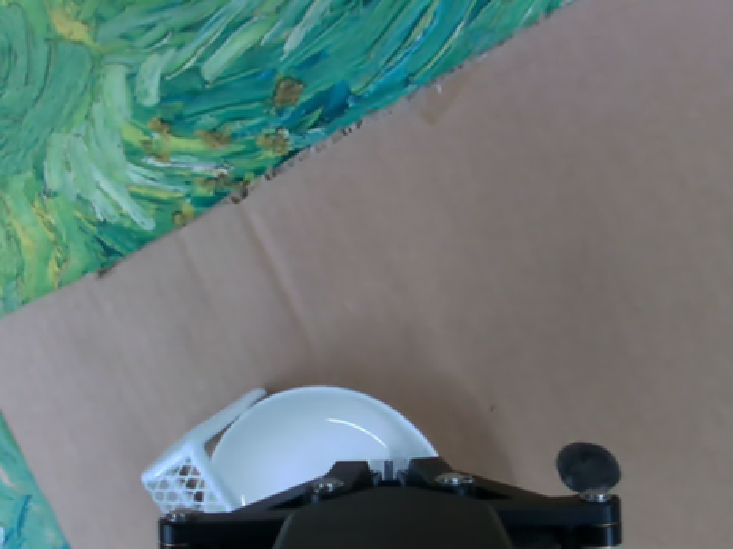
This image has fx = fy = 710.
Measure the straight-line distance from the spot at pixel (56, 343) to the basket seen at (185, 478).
11.7 cm

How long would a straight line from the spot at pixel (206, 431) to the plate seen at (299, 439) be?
4.1 cm

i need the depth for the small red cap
This image doesn't seem to have a small red cap in it.

